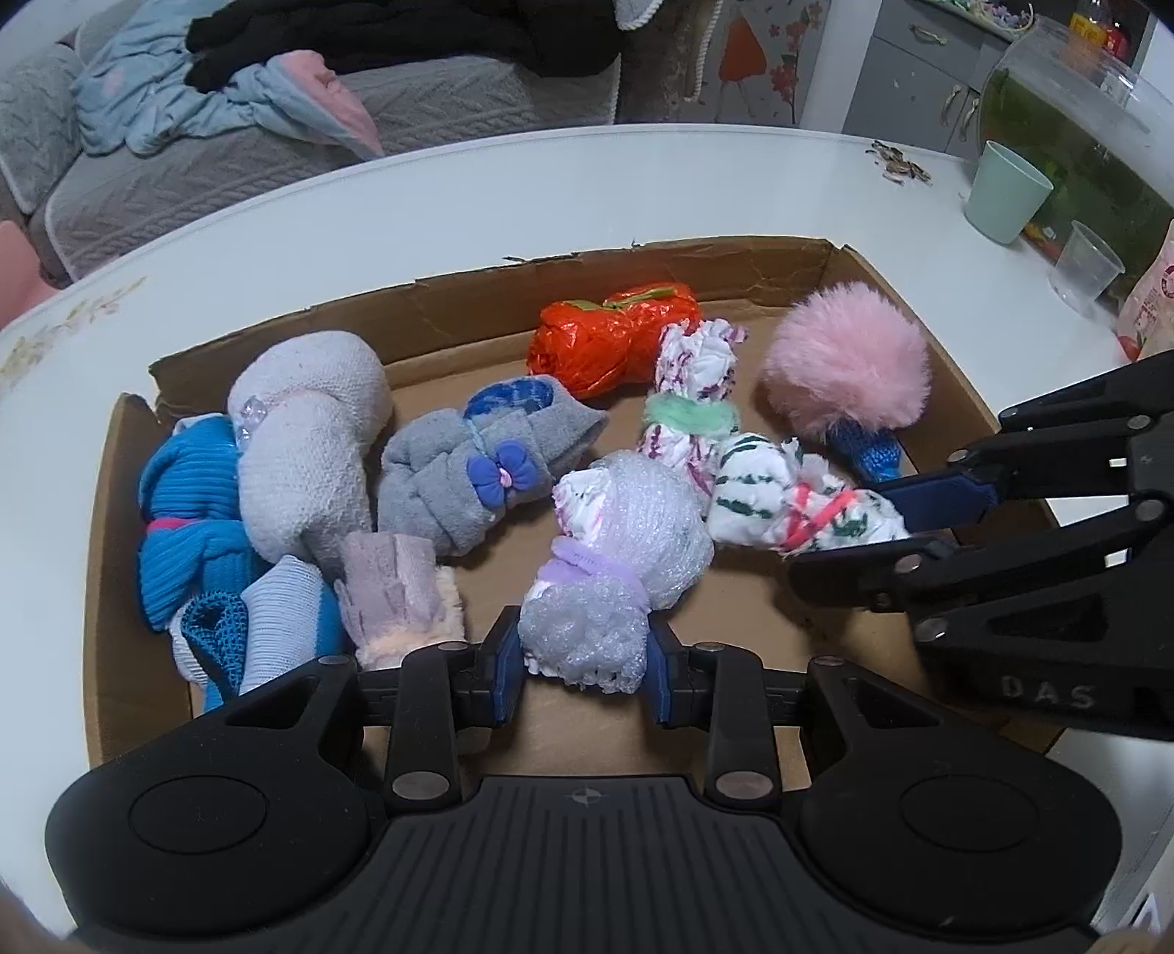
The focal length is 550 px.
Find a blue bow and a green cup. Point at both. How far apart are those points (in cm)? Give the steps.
Blue bow: pixel (511, 472), depth ≈ 15.7 cm
Green cup: pixel (1009, 190), depth ≈ 30.2 cm
Gap across the image ≈ 44.8 cm
Depth gap = 30.2 - 15.7 = 14.5 cm
Distance = √(gap across the image² + depth gap²) = √(44.8² + 14.5²) = 47.1 cm
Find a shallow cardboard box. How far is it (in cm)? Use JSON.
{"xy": [446, 336], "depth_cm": 20.0}
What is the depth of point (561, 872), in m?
0.047
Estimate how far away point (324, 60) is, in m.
0.610
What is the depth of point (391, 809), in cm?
5.6
